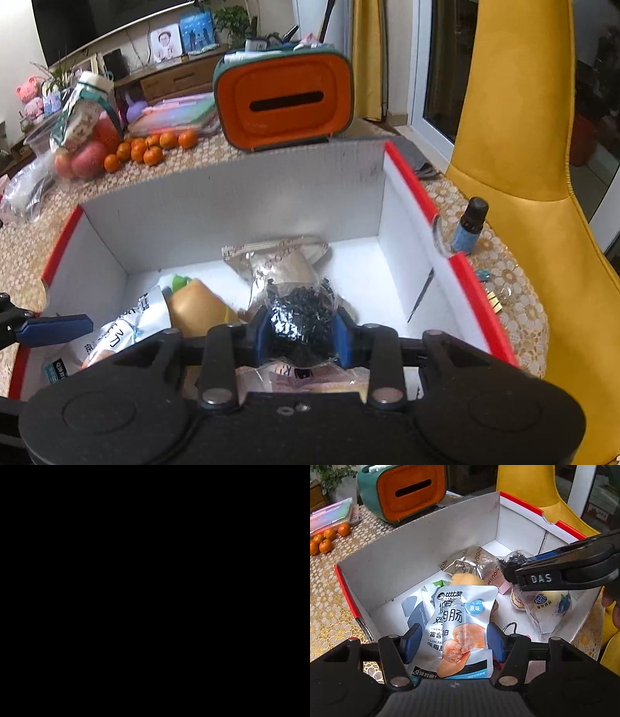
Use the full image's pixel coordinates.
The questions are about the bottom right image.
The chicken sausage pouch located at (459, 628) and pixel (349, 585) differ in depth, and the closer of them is the chicken sausage pouch located at (459, 628).
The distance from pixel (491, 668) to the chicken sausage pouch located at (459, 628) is 4.3 cm.
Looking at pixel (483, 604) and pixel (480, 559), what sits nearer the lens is pixel (483, 604).
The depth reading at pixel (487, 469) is 176.9 cm.
